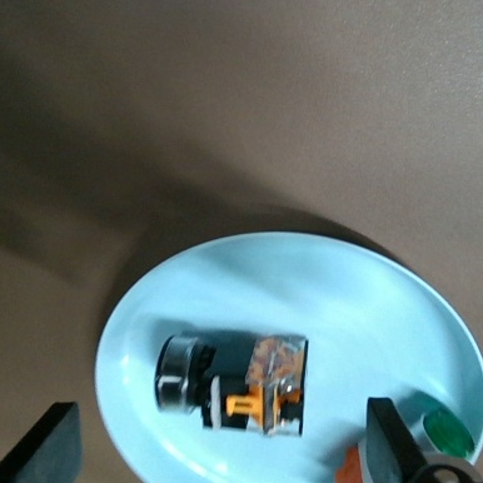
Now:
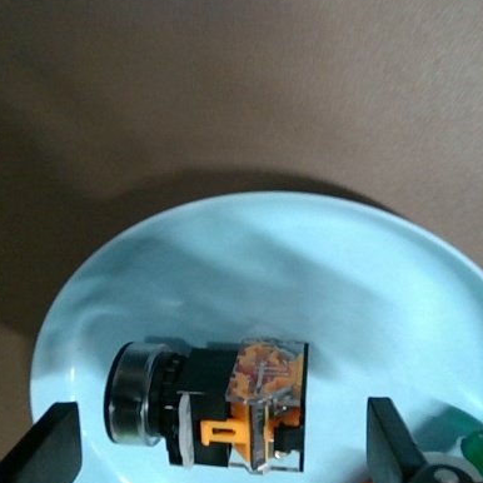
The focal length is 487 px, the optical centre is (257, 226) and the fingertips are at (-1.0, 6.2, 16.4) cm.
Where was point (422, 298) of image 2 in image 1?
[396, 308]
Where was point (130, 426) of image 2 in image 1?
[175, 398]
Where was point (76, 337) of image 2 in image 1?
[130, 330]
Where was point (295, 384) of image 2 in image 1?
[297, 371]
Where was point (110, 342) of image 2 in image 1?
[156, 334]
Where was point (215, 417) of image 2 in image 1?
[237, 394]
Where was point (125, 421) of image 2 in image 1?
[170, 394]
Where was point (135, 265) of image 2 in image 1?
[175, 277]
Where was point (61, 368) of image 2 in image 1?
[119, 354]
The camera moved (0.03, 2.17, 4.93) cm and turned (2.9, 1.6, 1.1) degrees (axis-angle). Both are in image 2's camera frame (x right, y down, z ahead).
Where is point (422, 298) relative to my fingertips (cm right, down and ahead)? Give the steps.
Same point in image 1: (396, 308)
Lens distortion: small
With the camera's turn undone = (396, 308) rotated by (-2.9, -1.6, -1.1) degrees = (384, 330)
Parallax in x = 384 - 422 = -38 px
Pixels from centre = 384 - 257 = 127 px
Depth = (focal length · move right - pixels from centre · move ahead) / parallax = (487 · 0.03 - 127 · 4.93) / (-38) = (14.61 - 626.11) / (-38) = -611.5 / (-38) = 16.1 cm
Right of the camera = (x - centre x) · depth / focal length = (422 - 257) · 16.1 / 487 = 5.5 cm
Down from the camera = (y - centre y) · depth / focal length = (298 - 226) · 16.1 / 487 = 2.4 cm
Offset = (right, down, depth) - fingertips = (5.5, 2.4, 16.1) - (-1.0, 6.2, 16.4) = (6.5, -3.8, -0.3) cm
Between the fingers? no
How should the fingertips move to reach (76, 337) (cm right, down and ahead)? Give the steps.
Same point in image 1: (130, 330)
Lens distortion: small
With the camera's turn undone = (130, 330) rotated by (-2.9, -1.6, -1.1) degrees = (116, 360)
Parallax in x = 116 - 76 = 40 px
Pixels from centre = 116 - 257 = -141 px
Depth = (focal length · move right - pixels from centre · move ahead) / parallax = (487 · 0.03 - (-141) · 4.93) / 40 = (14.61 - (-695.13)) / 40 = 709.74 / 40 = 17.7 cm
Right of the camera = (x - centre x) · depth / focal length = (76 - 257) · 17.7 / 487 = -6.6 cm
Down from the camera = (y - centre y) · depth / focal length = (337 - 226) · 17.7 / 487 = 4.0 cm
Offset = (right, down, depth) - fingertips = (-6.6, 4.0, 17.7) - (-1.0, 6.2, 16.4) = (-5.6, -2.2, 1.3) cm
Between the fingers? no
